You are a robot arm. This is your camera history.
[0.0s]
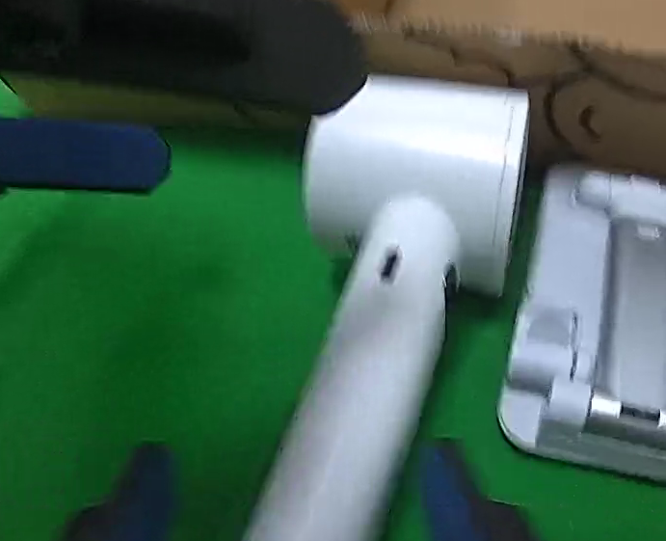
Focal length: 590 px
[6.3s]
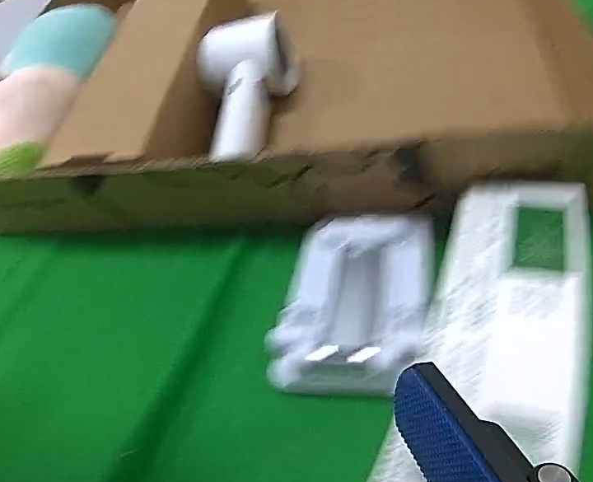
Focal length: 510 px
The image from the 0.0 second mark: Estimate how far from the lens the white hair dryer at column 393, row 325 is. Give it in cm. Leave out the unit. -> 13.1
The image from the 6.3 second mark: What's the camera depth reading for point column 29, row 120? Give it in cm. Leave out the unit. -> 31.5
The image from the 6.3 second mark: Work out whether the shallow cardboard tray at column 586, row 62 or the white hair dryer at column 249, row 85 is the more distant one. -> white hair dryer
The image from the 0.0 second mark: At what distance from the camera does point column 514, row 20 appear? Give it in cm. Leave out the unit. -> 23.3
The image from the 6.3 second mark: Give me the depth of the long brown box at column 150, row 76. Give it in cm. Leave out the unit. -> 33.0
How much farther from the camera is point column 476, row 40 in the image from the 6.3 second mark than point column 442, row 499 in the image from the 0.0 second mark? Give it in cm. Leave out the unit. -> 25.7
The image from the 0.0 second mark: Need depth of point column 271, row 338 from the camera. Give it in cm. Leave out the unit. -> 17.1
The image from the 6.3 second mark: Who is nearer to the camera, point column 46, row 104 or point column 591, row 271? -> point column 591, row 271
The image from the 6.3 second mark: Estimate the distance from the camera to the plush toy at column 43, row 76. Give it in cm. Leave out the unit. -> 33.4
